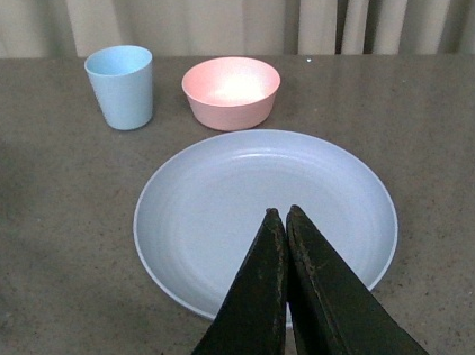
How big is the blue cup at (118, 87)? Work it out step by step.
Real size ≈ 10.2 cm
Edge pixels: (118, 46), (118, 129)
Size in the image = 129 − 46 = 83 px
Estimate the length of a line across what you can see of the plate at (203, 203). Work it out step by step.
Real size ≈ 22.3 cm
Edge pixels: (135, 242), (387, 194)
Size in the image = √((387 − 135)² + (242 − 194)²) = 257 px
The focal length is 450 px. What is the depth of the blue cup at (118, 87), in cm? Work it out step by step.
Distance = focal length × real size ÷ size in the image = 450 × 10.2 ÷ 83 = 55.3 cm
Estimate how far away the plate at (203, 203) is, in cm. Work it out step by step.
Distance = focal length × real size ÷ size in the image = 450 × 22.3 ÷ 257 = 39.0 cm
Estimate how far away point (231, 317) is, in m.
0.067
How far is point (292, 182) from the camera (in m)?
0.449
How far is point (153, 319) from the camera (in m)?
0.334
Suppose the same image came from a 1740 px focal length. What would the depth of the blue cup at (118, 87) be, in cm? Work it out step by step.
Distance = focal length × real size ÷ size in the image = 1740 × 10.2 ÷ 83 = 213.8 cm
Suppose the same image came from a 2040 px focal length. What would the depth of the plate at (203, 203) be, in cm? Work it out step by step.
Distance = focal length × real size ÷ size in the image = 2040 × 22.3 ÷ 257 = 177.0 cm
